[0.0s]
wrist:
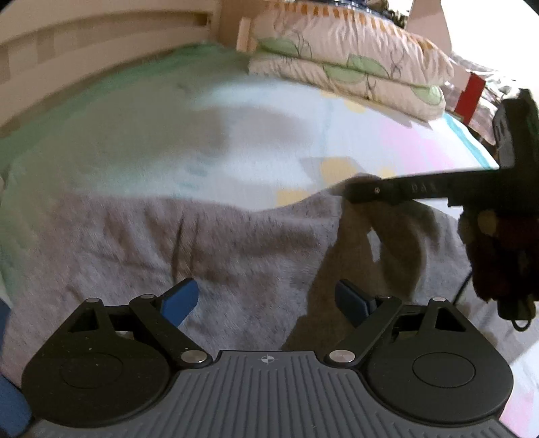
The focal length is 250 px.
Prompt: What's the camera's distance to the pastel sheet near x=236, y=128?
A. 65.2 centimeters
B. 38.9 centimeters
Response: B. 38.9 centimeters

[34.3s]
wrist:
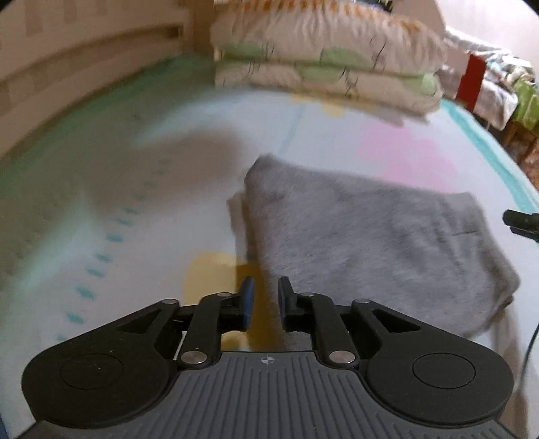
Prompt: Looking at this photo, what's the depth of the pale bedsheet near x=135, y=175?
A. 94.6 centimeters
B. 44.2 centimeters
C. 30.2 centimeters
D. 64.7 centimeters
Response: C. 30.2 centimeters

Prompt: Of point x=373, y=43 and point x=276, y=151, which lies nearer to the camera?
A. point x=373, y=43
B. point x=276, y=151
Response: B. point x=276, y=151

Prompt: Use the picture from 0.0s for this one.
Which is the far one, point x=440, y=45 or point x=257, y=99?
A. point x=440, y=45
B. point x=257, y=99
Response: A. point x=440, y=45

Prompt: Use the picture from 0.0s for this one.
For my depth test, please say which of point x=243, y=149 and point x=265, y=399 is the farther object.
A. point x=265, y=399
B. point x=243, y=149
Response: B. point x=243, y=149

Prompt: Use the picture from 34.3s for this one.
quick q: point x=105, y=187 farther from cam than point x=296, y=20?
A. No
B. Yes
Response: A. No

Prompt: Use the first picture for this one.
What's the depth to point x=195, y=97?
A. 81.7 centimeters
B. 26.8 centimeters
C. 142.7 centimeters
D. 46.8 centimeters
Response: D. 46.8 centimeters

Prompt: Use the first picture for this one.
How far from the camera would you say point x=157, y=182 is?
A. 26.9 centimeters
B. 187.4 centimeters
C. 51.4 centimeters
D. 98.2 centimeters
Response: A. 26.9 centimeters

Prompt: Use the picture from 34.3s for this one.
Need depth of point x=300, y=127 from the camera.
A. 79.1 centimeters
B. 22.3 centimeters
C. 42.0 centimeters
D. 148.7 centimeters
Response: C. 42.0 centimeters

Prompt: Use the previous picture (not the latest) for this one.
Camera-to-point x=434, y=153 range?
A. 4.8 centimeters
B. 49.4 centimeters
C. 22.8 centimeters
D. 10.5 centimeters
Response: B. 49.4 centimeters

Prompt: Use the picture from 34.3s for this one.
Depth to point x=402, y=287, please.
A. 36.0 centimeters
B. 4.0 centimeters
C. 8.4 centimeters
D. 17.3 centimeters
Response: D. 17.3 centimeters

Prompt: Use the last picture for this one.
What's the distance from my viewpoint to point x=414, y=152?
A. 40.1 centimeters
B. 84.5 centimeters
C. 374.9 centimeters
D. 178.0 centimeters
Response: A. 40.1 centimeters

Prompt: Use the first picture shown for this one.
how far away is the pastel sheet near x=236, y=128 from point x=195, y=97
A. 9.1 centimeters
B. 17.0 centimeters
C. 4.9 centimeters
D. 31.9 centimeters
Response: B. 17.0 centimeters

